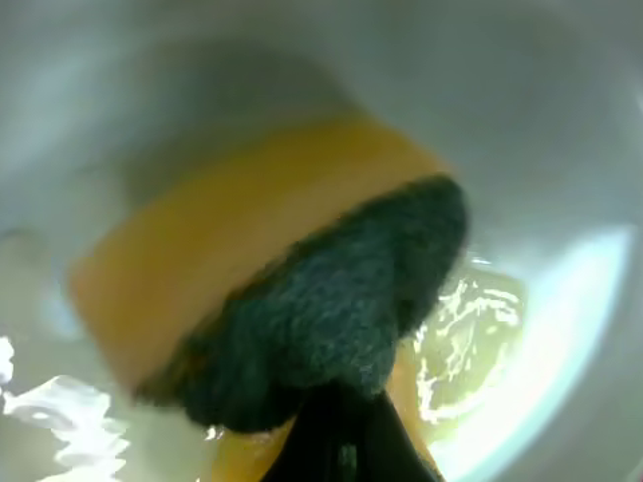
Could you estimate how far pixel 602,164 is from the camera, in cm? ~10.6 cm
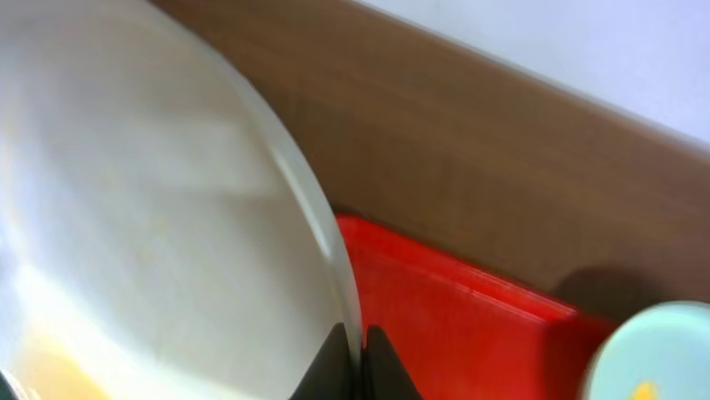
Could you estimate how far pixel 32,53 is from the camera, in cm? ~11.6 cm
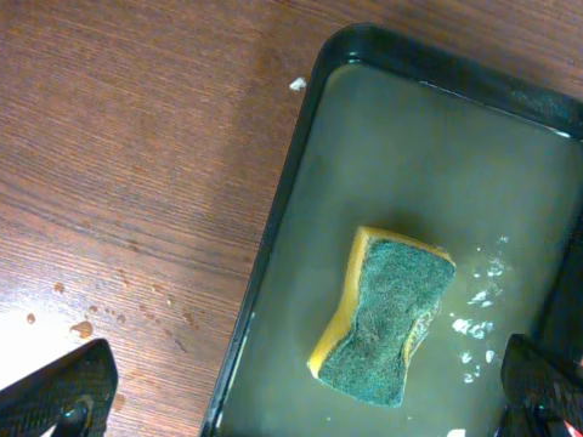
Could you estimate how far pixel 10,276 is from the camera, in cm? ~24.6 cm
